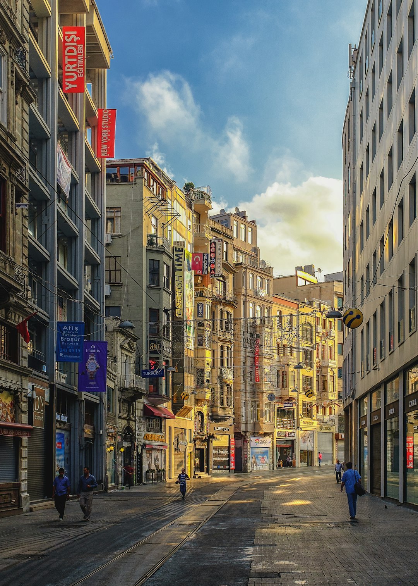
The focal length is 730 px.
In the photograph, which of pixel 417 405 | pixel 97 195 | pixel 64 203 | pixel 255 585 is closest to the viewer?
pixel 255 585

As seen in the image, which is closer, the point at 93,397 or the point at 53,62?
the point at 53,62

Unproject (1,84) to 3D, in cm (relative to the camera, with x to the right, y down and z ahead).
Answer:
(-741, -743, 2594)

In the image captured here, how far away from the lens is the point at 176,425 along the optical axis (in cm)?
6706

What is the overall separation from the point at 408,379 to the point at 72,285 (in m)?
18.6

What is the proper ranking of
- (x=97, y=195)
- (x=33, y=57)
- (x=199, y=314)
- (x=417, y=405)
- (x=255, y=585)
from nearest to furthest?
(x=255, y=585)
(x=417, y=405)
(x=33, y=57)
(x=97, y=195)
(x=199, y=314)

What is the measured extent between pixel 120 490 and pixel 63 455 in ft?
34.5

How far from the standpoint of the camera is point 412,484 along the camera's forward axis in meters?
26.1

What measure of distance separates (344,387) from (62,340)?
1262 inches

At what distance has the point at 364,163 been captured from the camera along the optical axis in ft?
136

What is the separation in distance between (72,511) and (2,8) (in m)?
18.5

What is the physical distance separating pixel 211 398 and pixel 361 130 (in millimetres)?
42463

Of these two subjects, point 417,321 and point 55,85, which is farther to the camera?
point 55,85

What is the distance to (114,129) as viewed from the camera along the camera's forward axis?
146ft

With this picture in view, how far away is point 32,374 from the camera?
96.7 feet

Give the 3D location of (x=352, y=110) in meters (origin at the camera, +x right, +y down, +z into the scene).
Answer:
(9.37, -11.93, 47.53)

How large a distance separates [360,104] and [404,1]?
16.0m

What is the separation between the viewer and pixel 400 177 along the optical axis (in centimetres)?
2869

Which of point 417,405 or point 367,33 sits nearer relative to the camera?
point 417,405

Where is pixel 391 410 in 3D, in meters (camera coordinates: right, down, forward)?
(7.65, 4.93, 30.50)

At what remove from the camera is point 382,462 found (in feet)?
109

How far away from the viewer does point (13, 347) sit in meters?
26.8

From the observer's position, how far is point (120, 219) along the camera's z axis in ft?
201
